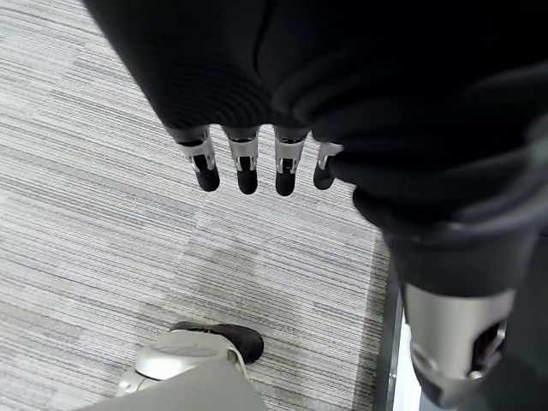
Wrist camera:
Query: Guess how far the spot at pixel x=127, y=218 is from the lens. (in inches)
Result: 21.4 inches
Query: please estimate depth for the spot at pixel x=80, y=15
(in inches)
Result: 26.1 inches
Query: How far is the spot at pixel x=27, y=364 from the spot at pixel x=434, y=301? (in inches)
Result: 25.2 inches
